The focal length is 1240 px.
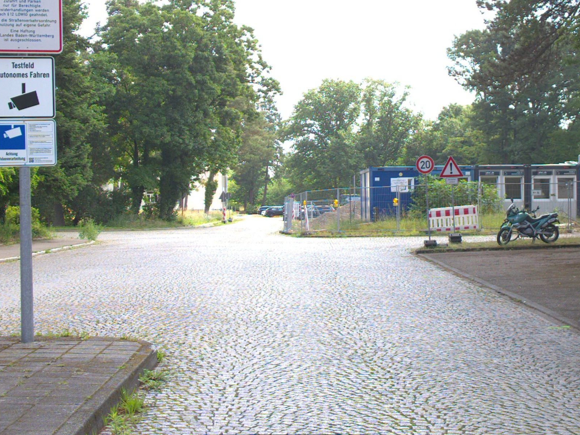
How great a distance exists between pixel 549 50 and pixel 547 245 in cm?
781

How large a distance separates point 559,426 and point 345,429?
64.2 inches

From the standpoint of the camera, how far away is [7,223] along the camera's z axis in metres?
53.8

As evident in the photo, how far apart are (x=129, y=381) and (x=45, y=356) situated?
172cm

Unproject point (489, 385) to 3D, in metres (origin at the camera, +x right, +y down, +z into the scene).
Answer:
(1.77, 1.49, 11.08)

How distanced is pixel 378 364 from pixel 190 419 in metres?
3.68

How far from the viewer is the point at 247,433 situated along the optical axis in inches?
333

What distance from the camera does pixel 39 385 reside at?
9.32m

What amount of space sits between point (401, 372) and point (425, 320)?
217 inches

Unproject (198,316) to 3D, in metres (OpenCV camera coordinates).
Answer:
(-1.23, 1.32, 16.65)

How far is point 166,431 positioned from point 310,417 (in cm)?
124

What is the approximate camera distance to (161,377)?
1053cm

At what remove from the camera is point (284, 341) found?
1391 centimetres

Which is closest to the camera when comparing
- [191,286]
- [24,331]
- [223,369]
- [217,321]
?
[223,369]

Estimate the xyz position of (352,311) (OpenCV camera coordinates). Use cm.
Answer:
(91, 135, 1806)

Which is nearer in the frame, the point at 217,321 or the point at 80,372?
the point at 80,372

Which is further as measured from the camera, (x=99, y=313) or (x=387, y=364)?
(x=99, y=313)

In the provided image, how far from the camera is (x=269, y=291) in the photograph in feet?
71.4

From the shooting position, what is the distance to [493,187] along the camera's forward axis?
57.5m

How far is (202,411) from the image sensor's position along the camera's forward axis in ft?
30.3

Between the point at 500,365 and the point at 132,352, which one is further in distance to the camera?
the point at 500,365

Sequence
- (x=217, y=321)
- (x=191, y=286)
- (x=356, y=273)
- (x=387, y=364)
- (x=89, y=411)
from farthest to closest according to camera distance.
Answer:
(x=356, y=273)
(x=191, y=286)
(x=217, y=321)
(x=387, y=364)
(x=89, y=411)

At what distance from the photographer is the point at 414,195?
189 ft
